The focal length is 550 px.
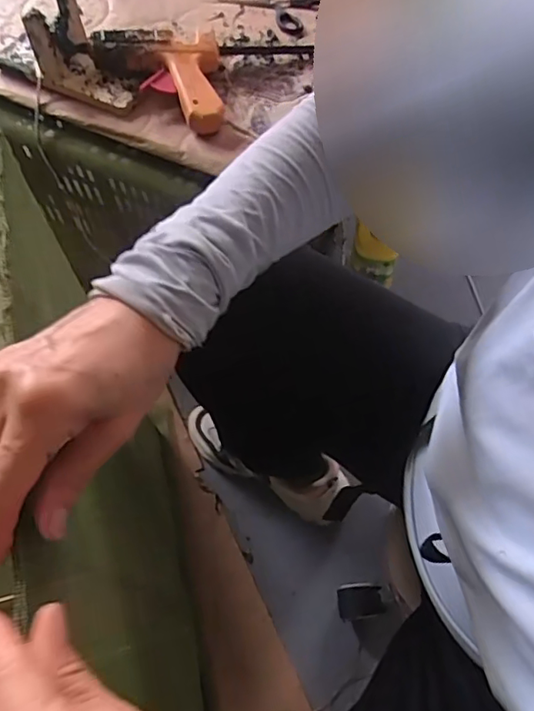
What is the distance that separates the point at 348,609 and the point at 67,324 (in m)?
0.591

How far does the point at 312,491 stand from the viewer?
72.1cm

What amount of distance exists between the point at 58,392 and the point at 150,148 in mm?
514

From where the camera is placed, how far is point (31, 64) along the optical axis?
71.4cm

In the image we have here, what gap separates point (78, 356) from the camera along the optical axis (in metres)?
0.244

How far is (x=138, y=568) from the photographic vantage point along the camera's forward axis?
774 mm

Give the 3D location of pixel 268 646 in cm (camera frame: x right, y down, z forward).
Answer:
(0.3, 39.3, 75.0)

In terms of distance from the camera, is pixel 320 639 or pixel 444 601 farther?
pixel 320 639

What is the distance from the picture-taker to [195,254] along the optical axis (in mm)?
285

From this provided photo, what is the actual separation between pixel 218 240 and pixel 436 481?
215mm

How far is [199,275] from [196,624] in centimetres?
62.4

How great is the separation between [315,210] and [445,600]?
0.974 feet

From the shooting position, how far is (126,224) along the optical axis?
78.8 centimetres

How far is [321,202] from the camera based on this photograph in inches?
13.41

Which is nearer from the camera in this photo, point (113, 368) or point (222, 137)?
point (113, 368)

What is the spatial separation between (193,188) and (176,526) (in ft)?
1.540

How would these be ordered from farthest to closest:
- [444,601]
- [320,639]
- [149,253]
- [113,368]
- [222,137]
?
[320,639]
[222,137]
[444,601]
[149,253]
[113,368]

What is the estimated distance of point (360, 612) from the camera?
699 millimetres

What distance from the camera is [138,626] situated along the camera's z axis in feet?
2.427

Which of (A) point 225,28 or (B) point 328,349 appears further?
(A) point 225,28

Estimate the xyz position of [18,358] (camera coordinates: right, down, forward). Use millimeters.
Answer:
(-106, 1, 242)

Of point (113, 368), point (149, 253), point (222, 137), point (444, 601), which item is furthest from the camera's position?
point (222, 137)

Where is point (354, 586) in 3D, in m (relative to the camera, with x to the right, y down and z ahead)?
(0.115, 0.303, 0.723)
